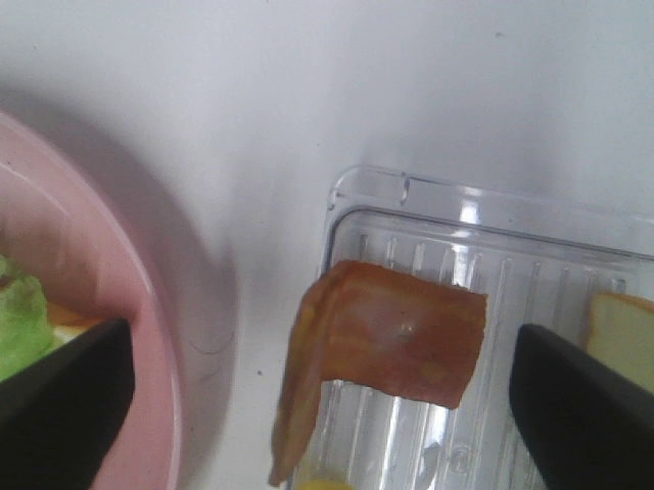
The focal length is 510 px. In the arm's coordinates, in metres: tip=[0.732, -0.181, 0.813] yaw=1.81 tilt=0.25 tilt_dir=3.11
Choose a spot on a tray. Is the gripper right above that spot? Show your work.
Tray: at (539, 254)
Spot straight below the gripper: (328, 359)
Gap right in the image ~ 0.084 m
Gap up in the image ~ 0.014 m
Image right, in the arm's axes = (cos(yaw), sin(yaw)) = (cos(1.81), sin(1.81)) = (-0.237, 0.972)
Image up, in the arm's axes = (-sin(yaw), cos(yaw)) = (-0.972, -0.237)
Move = gap right * image right + gap up * image up = 0.084 * (-0.237, 0.972) + 0.014 * (-0.972, -0.237) = (-0.034, 0.078) m
New position = tip + move = (0.732, -0.181) + (-0.034, 0.078) = (0.698, -0.103) m
Length of the move = sqrt((-0.034)**2 + 0.078**2) = 0.085 m
Lined up (within 0.02 m)? 0.085 >= 0.02, so no
